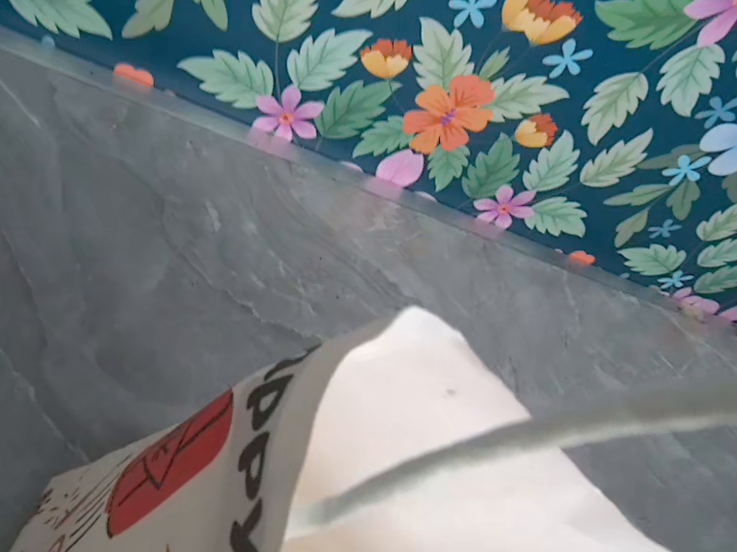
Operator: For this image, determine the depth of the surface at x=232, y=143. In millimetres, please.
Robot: 513 millimetres.
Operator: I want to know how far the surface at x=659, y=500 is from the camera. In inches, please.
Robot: 24.3 inches.
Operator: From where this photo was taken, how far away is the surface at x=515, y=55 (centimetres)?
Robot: 53.3 centimetres.
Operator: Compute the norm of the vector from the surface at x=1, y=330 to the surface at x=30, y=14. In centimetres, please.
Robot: 24.6 centimetres.
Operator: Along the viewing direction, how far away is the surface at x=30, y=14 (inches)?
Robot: 18.0 inches.
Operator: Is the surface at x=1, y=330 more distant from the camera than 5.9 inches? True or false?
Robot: True.
